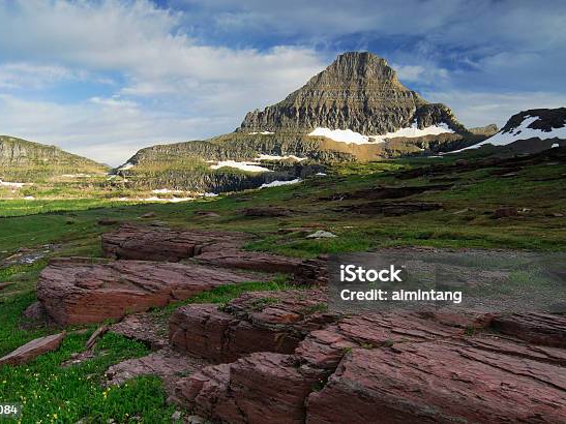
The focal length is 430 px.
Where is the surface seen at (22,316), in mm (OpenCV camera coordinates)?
(-19208, 7747, 31065)

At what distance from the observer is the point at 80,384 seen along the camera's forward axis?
18.2 m

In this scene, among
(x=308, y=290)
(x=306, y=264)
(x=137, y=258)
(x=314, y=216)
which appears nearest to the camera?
(x=308, y=290)

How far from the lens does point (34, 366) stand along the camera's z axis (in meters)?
20.7

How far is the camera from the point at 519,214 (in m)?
53.6

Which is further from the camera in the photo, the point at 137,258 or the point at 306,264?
the point at 137,258

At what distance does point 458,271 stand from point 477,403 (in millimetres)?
15163

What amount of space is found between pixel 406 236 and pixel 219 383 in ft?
93.5

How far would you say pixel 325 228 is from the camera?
4919 cm

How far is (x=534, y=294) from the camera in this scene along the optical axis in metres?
19.6

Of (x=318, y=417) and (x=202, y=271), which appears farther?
(x=202, y=271)

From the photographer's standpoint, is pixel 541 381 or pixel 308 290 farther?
pixel 308 290

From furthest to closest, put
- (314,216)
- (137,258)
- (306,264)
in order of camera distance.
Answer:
(314,216) → (137,258) → (306,264)

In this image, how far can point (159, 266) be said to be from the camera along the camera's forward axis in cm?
3262

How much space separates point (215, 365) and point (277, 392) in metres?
4.97

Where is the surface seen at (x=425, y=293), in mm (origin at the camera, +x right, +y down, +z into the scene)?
(6675, 3809, 20272)

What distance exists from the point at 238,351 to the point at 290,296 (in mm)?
4044

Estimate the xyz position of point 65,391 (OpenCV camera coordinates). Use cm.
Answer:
(-903, 747, 1758)

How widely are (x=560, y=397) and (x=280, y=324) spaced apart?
31.7 ft

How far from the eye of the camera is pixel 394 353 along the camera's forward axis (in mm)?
13382

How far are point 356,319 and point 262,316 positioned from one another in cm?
400

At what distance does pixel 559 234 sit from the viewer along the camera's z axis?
117 ft

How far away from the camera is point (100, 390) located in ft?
56.5
